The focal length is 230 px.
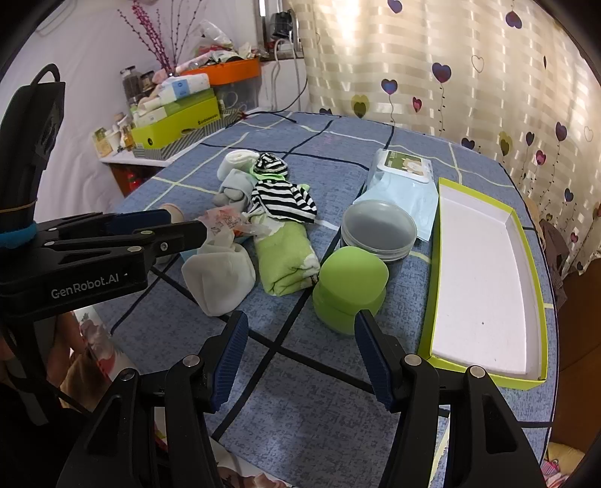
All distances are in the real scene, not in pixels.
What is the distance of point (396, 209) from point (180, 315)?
240 millimetres

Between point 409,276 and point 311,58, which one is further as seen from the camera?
point 311,58

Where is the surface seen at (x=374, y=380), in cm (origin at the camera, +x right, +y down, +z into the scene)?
(3.0, 5.1, 8.0)

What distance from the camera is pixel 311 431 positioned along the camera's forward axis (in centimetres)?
13.7

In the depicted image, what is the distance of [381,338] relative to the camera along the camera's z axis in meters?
0.089

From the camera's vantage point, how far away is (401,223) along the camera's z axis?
19.7cm

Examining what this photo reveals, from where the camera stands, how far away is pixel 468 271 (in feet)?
0.724

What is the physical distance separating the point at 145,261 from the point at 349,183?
12.10 inches

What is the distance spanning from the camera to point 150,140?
500mm

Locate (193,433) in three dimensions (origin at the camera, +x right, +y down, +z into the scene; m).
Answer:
(-0.028, 0.048, 0.043)

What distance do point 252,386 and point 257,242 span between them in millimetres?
144

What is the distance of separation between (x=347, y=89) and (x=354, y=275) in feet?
2.133

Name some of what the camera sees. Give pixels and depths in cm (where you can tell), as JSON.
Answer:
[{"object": "wipes pack", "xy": [402, 176], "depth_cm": 22.6}, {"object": "clear lidded tub", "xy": [379, 229]}]

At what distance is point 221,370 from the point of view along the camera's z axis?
7.3 cm

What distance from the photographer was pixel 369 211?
0.210 m

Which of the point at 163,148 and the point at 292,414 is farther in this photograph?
the point at 163,148

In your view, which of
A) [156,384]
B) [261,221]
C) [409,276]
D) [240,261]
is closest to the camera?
[156,384]

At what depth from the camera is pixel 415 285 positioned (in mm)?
218
